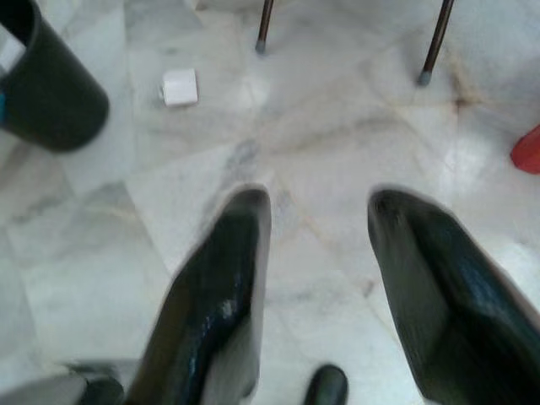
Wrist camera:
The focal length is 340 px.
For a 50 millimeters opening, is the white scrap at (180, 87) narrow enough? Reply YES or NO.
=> NO.
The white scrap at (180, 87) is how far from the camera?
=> 830 millimeters.
